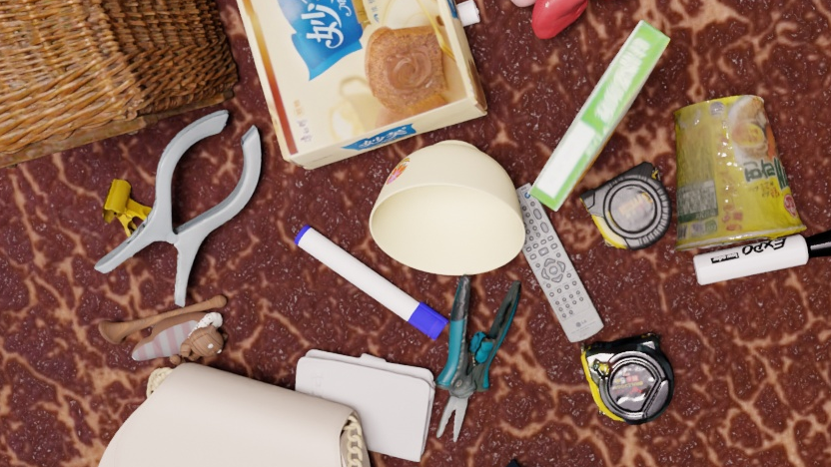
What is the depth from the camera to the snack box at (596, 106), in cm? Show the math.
Edge pixels: (658, 29), (541, 203)
Actual span across the view ≈ 15.1 cm
Span in the image = √((658 - 541)² + (203 - 29)²) = 210 px
Focal length ≈ 920 px
Distance = focal length × actual span / span in the image = 920 × 15.1 / 210 = 66.2 cm
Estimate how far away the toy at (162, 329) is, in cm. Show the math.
Edge pixels: (98, 330), (227, 301)
Actual span across the view ≈ 11.1 cm
Span in the image = √((227 - 98)² + (330 - 301)²) = 132 px
Distance = focal length × actual span / span in the image = 920 × 11.1 / 132 = 77.4 cm
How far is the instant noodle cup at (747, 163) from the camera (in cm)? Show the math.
Edge pixels: (739, 95), (739, 242)
Actual span across the view ≈ 11.3 cm
Span in the image = 242 - 95 = 147 px
Distance = focal length × actual span / span in the image = 920 × 11.3 / 147 = 70.7 cm
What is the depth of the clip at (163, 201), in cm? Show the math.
Edge pixels: (205, 115), (112, 270)
Actual span across the view ≈ 14.4 cm
Span in the image = √((205 - 112)² + (270 - 115)²) = 181 px
Distance = focal length × actual span / span in the image = 920 × 14.4 / 181 = 73.2 cm
